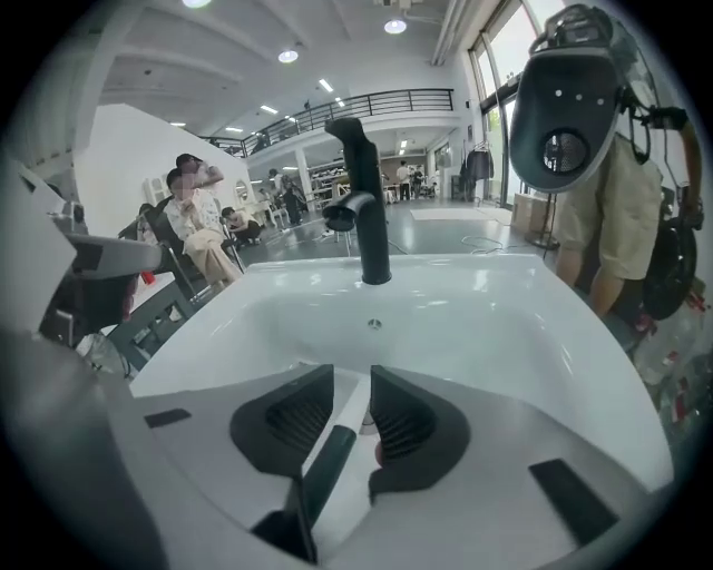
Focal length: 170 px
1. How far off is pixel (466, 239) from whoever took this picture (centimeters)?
154.2 centimeters or so.
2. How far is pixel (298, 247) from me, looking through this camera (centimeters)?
That's 215.0 centimeters.
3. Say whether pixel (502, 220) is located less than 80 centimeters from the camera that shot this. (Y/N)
N
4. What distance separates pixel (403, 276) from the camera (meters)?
About 0.241 meters from the camera.
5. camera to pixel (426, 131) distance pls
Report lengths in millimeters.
3824 millimeters from the camera.
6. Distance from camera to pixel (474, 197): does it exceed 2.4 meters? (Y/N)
Y
